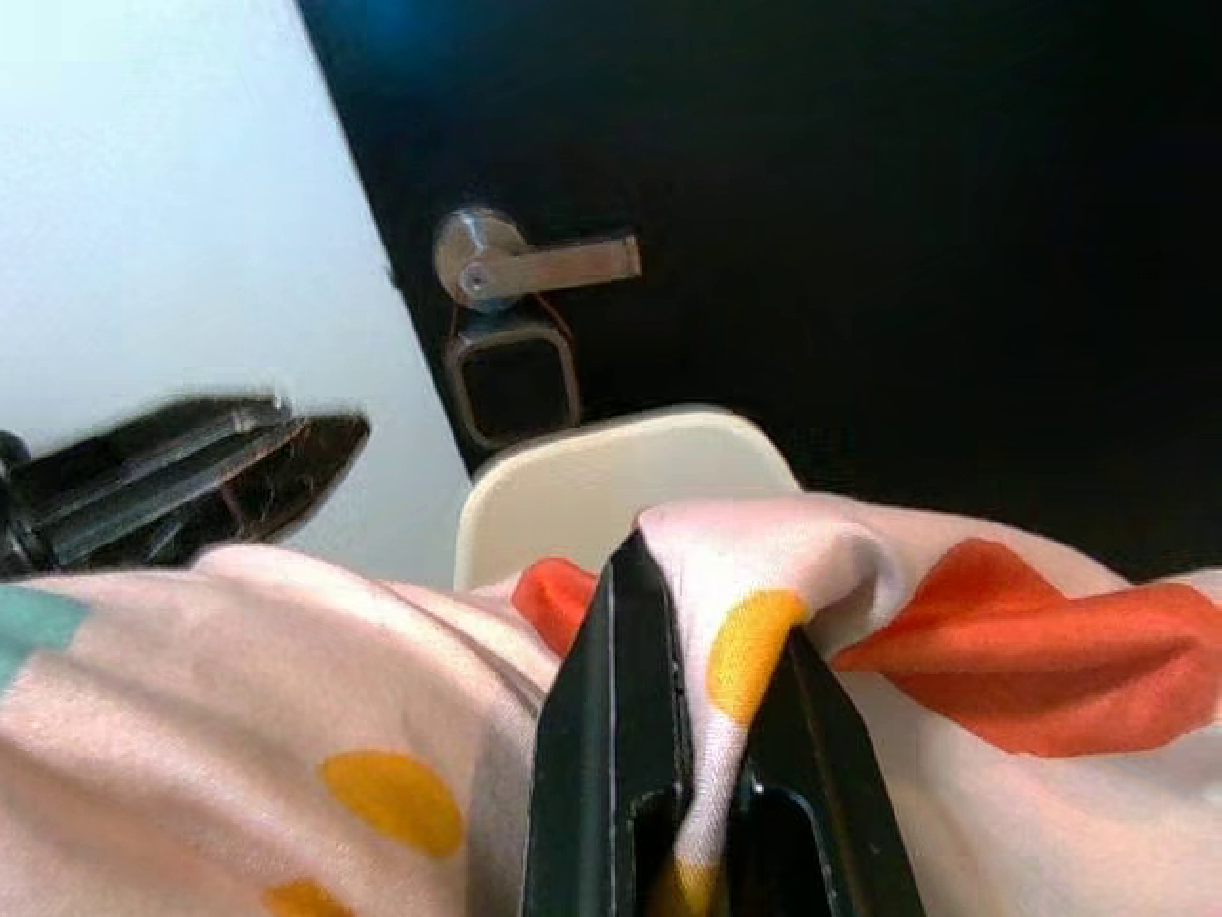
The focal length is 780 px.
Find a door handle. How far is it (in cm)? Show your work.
Location: (485, 262)
Edge pixels: (436, 252), (607, 282)
Size in pixels = √((607 − 436)² + (282 − 252)²) = 174 px
Actual size ≈ 11.6 cm
Distance from the camera = focal length × actual size ÷ size in pixels = 780 × 11.6 ÷ 174 = 52.0 cm
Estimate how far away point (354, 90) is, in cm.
48.7
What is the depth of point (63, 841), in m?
0.06
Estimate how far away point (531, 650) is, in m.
0.11
